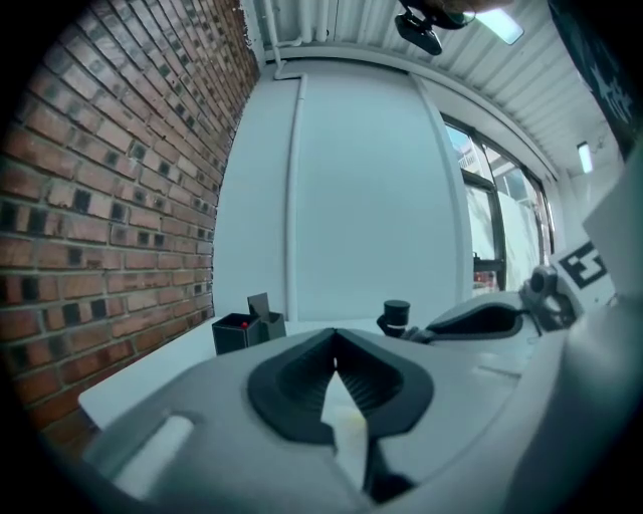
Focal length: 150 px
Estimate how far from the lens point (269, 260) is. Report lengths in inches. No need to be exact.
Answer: ~25 in
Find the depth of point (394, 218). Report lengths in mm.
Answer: ~654 mm
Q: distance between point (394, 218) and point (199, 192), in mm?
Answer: ~862 mm
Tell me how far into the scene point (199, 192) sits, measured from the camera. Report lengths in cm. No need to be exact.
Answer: ~49 cm
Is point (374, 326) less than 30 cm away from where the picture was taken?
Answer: no
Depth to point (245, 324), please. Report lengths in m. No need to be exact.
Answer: ~0.27 m
